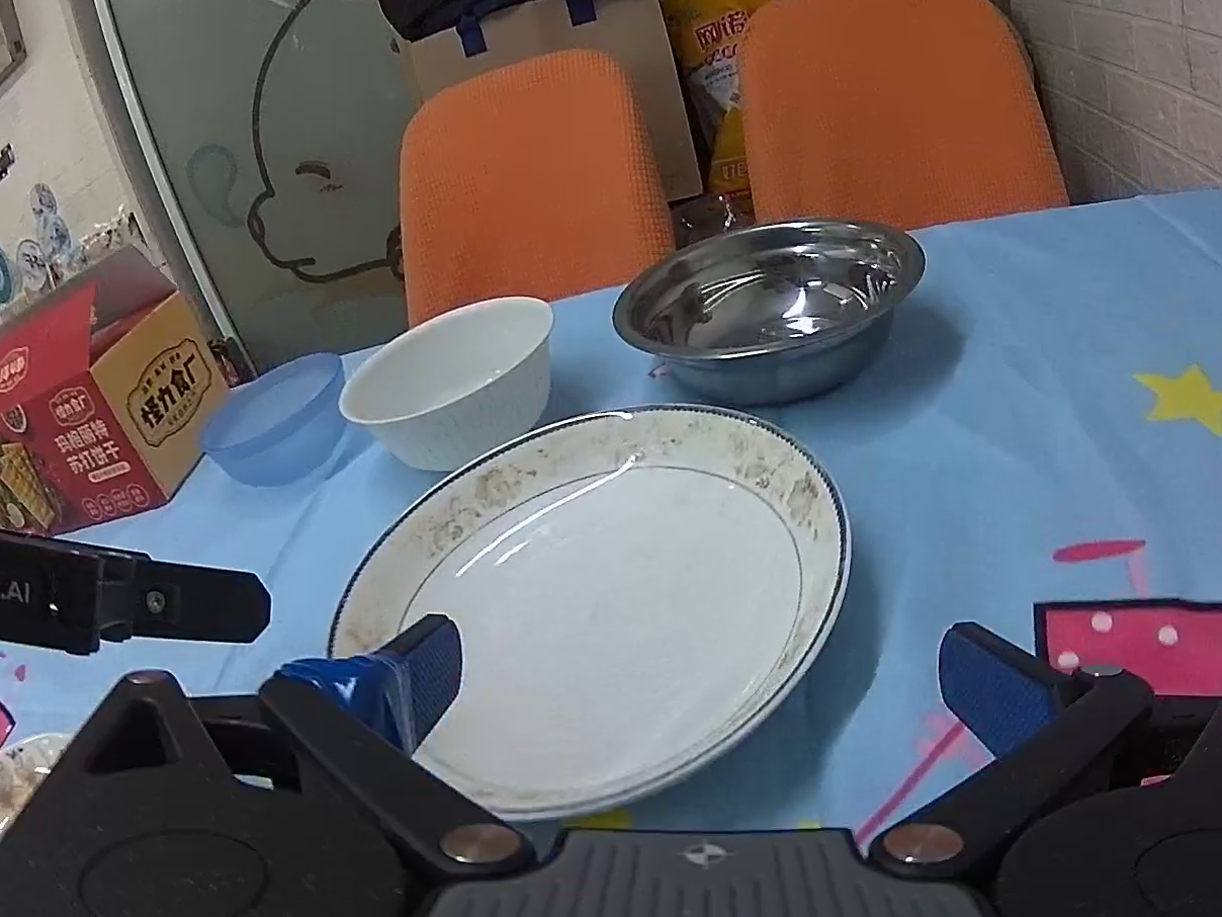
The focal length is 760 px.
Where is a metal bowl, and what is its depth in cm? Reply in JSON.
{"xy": [763, 314], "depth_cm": 36.8}
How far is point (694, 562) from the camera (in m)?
0.252
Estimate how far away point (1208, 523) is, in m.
0.211
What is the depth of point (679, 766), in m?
0.163
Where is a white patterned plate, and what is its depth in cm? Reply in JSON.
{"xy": [639, 579], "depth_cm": 25.6}
